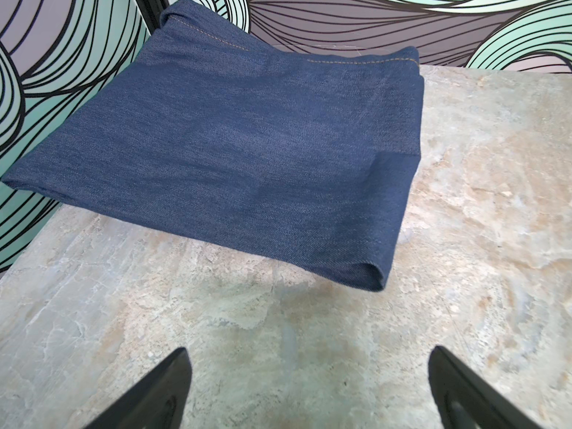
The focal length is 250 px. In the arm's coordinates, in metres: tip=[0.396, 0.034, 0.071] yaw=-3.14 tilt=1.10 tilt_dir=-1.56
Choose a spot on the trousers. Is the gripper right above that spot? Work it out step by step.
Trousers: at (237, 148)
Where the gripper would land: (311, 370)
Gap right in the picture ≈ -0.066 m
Gap up in the picture ≈ 0.160 m
Picture right, in the arm's axes = (cos(yaw), sin(yaw)) = (cos(-3.14), sin(-3.14)) = (-1.000, -0.002)
Picture up, in the arm's axes = (-sin(yaw), cos(yaw)) = (0.002, -1.000)
Move = gap right × picture right + gap up × picture up = -0.066 × (-1.000, -0.002) + 0.160 × (0.002, -1.000) = (0.066, -0.160) m
Goal = tip + move = (0.396, 0.034) + (0.066, -0.160) = (0.462, -0.126) m
Length of the move = √(0.066² + (-0.160)²) = 0.173 m
Lined up (within 0.02 m)? 0.173 ≥ 0.02, so no
